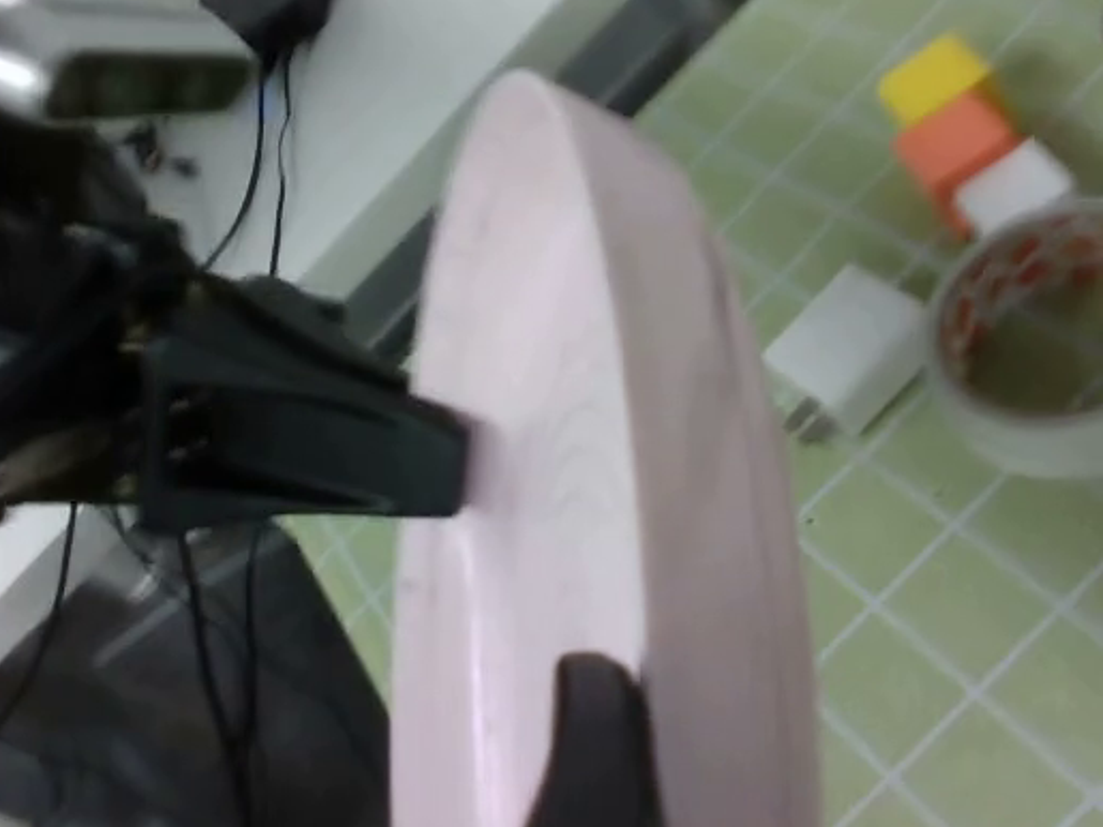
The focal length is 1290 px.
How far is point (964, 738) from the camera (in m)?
0.41
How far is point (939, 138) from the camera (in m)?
0.50
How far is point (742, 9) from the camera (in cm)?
66.1
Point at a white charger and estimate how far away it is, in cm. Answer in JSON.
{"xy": [857, 348], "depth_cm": 48.2}
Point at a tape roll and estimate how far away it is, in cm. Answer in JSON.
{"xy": [1029, 341], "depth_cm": 46.8}
